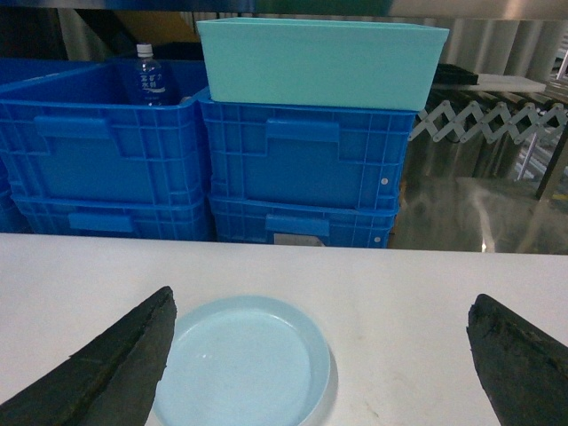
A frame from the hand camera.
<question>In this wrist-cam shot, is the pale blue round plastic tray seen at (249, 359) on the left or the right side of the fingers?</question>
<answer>left</answer>
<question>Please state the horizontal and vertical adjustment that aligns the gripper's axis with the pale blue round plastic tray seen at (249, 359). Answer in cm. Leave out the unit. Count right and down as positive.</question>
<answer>-5.4, 24.5</answer>
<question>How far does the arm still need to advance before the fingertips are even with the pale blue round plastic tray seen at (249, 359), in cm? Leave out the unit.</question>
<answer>17.3</answer>
